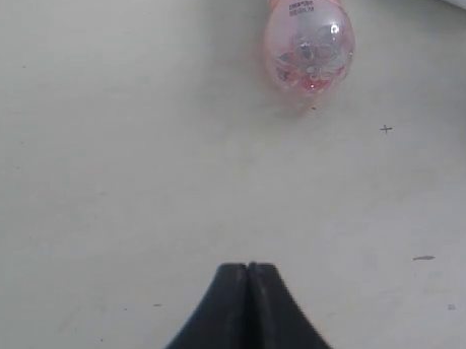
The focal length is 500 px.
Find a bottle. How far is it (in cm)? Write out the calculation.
Location: (308, 32)
Opposite edges: (267, 24), (350, 24)
Span in the image = 350 − 267 = 83 px
True span ≈ 5.9 cm
Distance from the camera = focal length × true span ÷ span in the image = 500 × 5.9 ÷ 83 = 35.5 cm
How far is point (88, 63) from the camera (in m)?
0.391
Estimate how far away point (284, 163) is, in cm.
34.6
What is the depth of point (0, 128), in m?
0.346
